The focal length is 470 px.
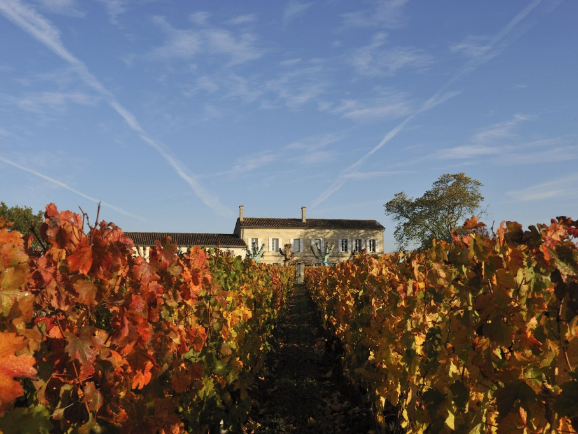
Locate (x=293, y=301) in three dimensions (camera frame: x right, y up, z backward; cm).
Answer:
(18, -370, -2078)

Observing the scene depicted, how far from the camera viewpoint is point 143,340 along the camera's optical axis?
260cm

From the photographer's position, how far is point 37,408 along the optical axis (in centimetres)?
190

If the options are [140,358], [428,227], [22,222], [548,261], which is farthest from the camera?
[428,227]

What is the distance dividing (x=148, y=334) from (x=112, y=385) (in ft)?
1.09

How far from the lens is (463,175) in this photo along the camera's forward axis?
43.2 meters

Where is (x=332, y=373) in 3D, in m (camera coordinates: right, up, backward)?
(0.68, -2.46, -7.41)

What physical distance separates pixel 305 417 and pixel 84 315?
11.5 feet

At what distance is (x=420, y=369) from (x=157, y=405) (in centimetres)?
190

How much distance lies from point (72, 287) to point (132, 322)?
47 cm

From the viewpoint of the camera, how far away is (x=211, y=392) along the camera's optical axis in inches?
156

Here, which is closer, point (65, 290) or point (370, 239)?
point (65, 290)

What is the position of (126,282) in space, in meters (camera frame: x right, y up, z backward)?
(-1.09, -0.44, -3.17)

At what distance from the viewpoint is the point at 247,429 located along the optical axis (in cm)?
521

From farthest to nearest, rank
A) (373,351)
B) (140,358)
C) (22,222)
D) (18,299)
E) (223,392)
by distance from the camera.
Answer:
(22,222) > (373,351) > (223,392) > (140,358) > (18,299)

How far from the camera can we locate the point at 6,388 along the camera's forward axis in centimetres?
137

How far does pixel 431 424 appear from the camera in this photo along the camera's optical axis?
10.7 ft

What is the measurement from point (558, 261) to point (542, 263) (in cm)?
36

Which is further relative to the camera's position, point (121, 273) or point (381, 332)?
point (381, 332)

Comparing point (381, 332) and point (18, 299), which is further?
point (381, 332)

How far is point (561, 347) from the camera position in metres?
1.89

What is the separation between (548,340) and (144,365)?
2.11 metres

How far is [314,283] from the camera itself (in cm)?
1714
